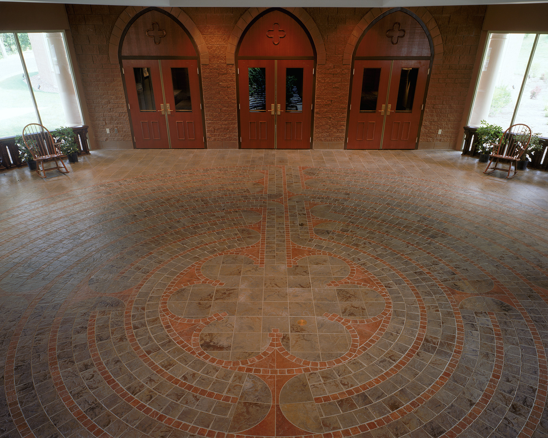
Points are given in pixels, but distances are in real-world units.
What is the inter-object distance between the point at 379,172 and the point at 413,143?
2.23m

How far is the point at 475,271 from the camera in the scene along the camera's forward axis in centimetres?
448

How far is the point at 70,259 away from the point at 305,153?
5.93m

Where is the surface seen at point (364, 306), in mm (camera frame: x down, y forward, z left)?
(940, 3906, -967)

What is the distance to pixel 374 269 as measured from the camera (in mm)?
4543

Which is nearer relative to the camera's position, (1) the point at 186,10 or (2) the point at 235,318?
(2) the point at 235,318

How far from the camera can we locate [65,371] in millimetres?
3104

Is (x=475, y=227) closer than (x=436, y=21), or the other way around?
(x=475, y=227)

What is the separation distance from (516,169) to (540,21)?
2.96 metres

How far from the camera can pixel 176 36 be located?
8.38m

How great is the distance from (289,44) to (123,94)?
4.19 metres

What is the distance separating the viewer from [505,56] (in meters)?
8.18

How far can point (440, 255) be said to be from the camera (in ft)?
15.8

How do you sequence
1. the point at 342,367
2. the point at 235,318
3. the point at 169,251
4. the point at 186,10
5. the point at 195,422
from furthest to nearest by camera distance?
the point at 186,10, the point at 169,251, the point at 235,318, the point at 342,367, the point at 195,422

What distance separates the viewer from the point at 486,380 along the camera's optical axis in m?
3.03

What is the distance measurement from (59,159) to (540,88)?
10451 mm

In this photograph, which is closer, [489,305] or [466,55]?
[489,305]

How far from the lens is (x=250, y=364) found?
3201mm

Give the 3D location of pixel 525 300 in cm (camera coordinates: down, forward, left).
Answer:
(89, 397, -274)

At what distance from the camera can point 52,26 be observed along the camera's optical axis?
7.94m

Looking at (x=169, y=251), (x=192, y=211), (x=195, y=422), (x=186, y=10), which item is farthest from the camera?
(x=186, y=10)

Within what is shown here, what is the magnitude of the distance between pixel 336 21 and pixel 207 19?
2923 millimetres

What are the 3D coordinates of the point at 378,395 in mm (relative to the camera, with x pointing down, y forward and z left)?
(1403, 2902, -833)
